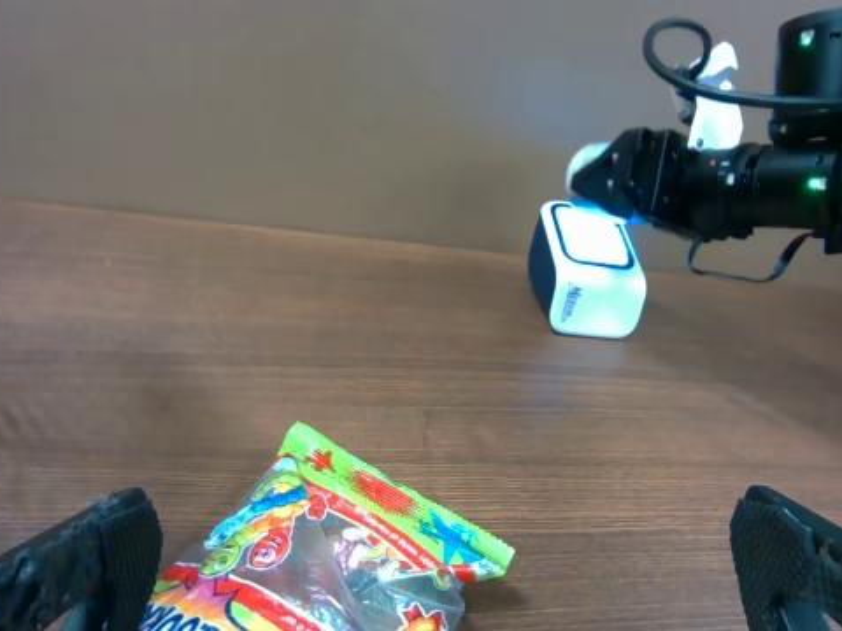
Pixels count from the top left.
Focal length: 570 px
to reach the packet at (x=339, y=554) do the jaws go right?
Nope
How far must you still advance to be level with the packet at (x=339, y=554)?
4.6 inches
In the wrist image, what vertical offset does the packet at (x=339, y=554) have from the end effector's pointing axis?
5.6 inches down
